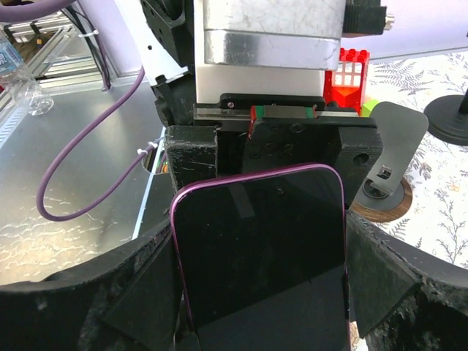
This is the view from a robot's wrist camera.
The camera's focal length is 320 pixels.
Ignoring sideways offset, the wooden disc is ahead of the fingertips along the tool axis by 14.0 cm.
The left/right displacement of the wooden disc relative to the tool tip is 15.6 cm to the right.
